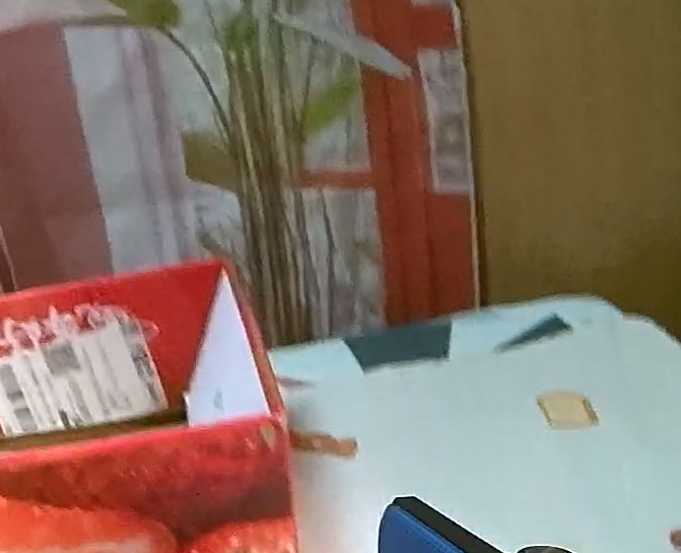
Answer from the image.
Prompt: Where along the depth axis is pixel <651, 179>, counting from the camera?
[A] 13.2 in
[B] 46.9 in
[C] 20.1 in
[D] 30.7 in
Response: [D] 30.7 in

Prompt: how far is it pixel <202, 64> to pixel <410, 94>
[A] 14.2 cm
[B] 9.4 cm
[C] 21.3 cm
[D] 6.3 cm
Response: [C] 21.3 cm

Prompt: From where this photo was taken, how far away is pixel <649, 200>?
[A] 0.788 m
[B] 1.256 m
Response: [A] 0.788 m

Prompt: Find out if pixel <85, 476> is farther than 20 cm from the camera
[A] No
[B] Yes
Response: [B] Yes

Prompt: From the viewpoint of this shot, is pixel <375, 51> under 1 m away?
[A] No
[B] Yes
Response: [B] Yes

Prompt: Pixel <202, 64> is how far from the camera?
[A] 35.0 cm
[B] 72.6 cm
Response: [B] 72.6 cm

